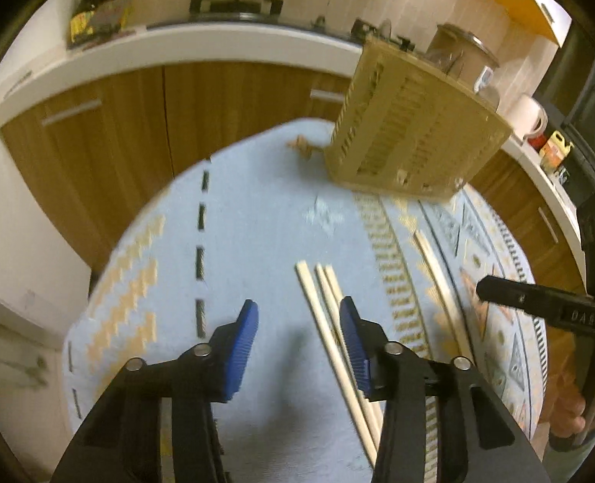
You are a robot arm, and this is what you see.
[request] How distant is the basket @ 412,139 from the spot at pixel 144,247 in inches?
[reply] 9.6 inches.
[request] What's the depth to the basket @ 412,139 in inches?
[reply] 7.1 inches.
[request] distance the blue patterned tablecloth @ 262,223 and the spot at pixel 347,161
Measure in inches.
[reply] 3.9 inches.
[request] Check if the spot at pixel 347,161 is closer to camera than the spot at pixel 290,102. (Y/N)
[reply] Y.
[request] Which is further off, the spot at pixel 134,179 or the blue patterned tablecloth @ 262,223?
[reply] The spot at pixel 134,179.
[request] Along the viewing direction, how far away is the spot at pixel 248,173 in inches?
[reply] 8.5 inches.
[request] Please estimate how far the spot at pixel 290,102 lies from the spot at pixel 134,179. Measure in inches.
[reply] 12.9 inches.
